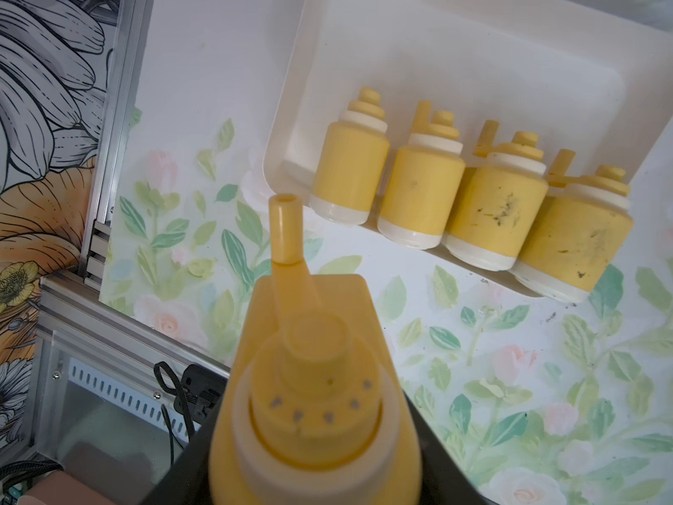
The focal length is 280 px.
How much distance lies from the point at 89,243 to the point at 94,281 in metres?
0.049

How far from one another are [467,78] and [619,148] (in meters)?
0.126

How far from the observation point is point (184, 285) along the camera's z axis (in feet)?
1.065

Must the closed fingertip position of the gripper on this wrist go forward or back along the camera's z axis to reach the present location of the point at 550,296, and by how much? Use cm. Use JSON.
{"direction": "forward", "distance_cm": 10.8}

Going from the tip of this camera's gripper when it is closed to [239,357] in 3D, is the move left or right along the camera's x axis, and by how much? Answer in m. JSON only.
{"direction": "left", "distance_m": 0.021}

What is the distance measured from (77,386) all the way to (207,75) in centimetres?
43.1

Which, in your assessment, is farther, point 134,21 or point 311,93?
point 134,21

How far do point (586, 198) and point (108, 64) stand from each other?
47.8cm

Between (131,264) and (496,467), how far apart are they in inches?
18.94

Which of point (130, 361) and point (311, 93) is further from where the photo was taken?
point (130, 361)

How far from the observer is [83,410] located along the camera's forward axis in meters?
0.389

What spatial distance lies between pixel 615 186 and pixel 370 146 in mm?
155

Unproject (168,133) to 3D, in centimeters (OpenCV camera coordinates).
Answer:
(-17.7, -11.7, 28.2)

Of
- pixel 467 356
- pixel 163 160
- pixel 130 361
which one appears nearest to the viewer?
pixel 163 160

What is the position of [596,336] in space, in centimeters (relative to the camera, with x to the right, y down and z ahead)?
(25.1, 7.6, 29.6)

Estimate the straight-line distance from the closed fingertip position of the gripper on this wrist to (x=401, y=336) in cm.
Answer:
23.4

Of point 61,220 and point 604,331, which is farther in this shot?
point 61,220

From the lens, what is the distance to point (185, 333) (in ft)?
1.119

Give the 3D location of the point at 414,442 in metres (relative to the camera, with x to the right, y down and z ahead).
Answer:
(0.018, 0.041, 0.068)

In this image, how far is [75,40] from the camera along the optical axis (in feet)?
0.874

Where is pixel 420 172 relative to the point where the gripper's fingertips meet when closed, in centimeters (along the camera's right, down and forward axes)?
(6.1, -9.7, 9.1)

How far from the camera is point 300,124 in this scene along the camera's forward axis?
0.879 ft

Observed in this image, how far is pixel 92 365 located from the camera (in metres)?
0.367

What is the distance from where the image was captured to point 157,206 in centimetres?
30.3

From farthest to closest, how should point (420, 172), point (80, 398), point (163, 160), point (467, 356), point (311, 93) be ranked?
1. point (80, 398)
2. point (467, 356)
3. point (163, 160)
4. point (311, 93)
5. point (420, 172)

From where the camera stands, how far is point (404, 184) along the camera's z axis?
0.194 meters

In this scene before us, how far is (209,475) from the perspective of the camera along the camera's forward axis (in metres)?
0.061
